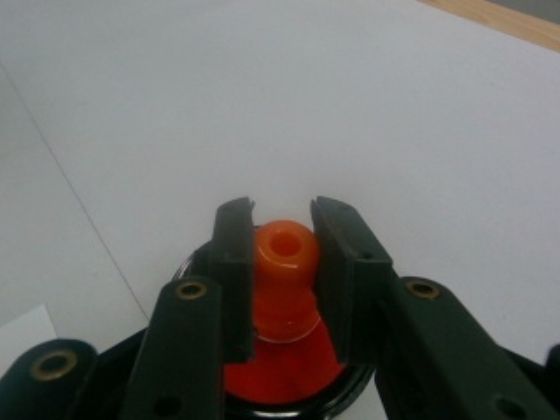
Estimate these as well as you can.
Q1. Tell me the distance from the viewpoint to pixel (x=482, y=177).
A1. 184 mm.

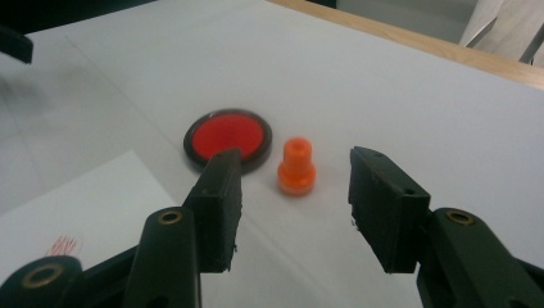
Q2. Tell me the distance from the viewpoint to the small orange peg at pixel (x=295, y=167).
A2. 180 mm.

